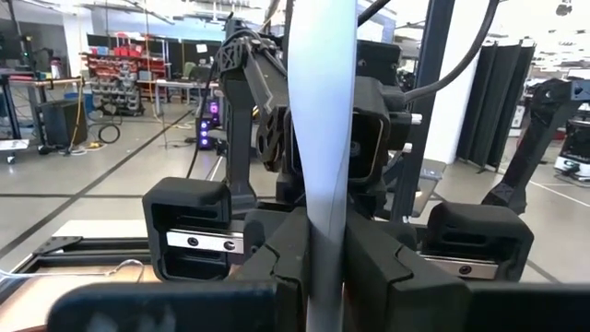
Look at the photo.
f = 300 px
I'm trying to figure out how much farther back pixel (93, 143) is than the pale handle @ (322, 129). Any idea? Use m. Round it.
3.8 m.
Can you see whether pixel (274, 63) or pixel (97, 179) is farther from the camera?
Pixel (97, 179).
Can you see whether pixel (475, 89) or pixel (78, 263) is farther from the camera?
Pixel (475, 89).
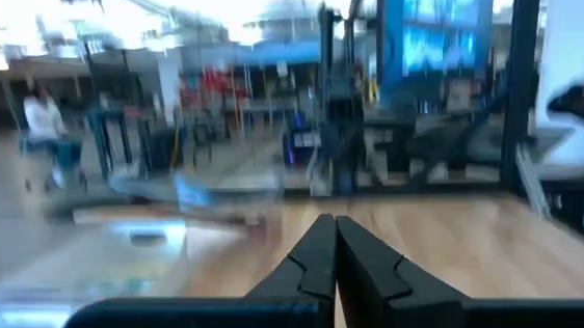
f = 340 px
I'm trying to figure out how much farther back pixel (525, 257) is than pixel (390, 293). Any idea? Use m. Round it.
0.3 m.
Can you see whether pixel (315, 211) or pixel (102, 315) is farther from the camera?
Pixel (315, 211).
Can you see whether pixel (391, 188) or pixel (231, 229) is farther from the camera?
Pixel (391, 188).
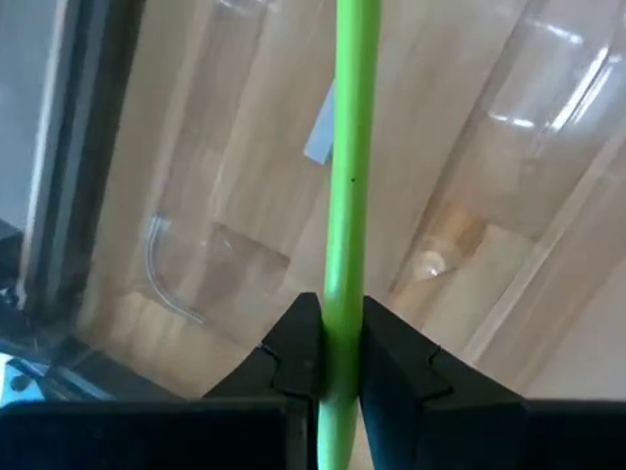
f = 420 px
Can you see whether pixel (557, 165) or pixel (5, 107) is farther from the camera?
Pixel (5, 107).
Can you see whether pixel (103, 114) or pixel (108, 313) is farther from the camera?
Pixel (108, 313).
